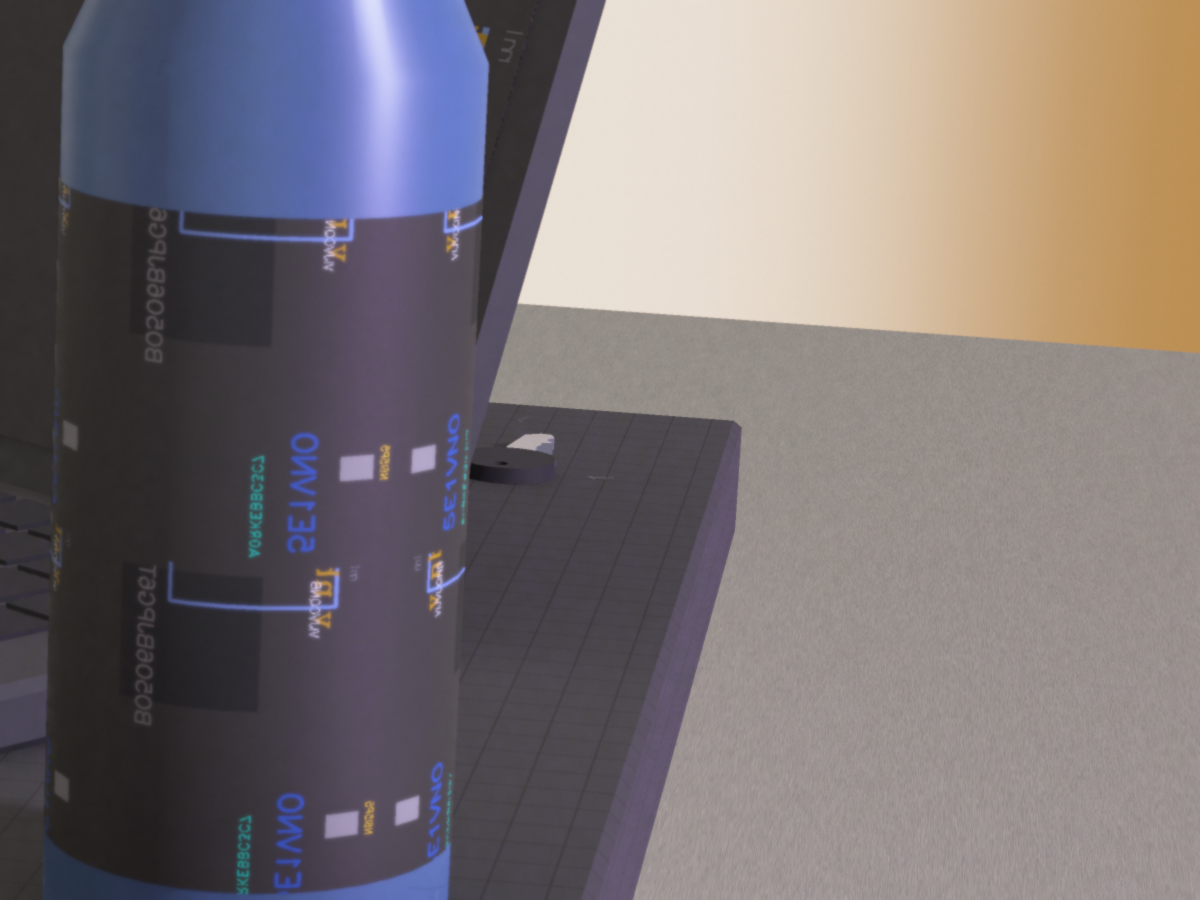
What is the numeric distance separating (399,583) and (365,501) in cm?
1.4

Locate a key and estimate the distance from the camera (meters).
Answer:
[515,461], 0.819 meters

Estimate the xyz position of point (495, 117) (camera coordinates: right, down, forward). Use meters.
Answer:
(-0.019, -0.062, 0.679)

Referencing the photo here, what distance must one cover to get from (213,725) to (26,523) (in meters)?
0.218

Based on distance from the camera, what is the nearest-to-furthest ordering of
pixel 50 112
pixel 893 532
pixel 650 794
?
pixel 650 794 → pixel 50 112 → pixel 893 532

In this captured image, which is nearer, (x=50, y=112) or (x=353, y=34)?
(x=353, y=34)

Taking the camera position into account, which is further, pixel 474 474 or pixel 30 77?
pixel 474 474

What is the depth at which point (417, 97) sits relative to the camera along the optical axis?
48.2 cm

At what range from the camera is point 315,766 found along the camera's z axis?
19.52 inches

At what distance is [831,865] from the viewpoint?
8.918 ft

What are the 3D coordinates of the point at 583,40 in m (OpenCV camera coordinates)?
(-0.003, -0.076, 0.678)

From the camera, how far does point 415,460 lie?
495 millimetres

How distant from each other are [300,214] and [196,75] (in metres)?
0.023

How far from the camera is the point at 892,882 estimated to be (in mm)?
2688

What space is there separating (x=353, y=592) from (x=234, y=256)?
0.049 m

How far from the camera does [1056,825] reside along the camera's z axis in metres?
2.842

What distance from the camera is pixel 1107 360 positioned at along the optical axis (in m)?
4.774

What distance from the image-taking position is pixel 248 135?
47.5cm
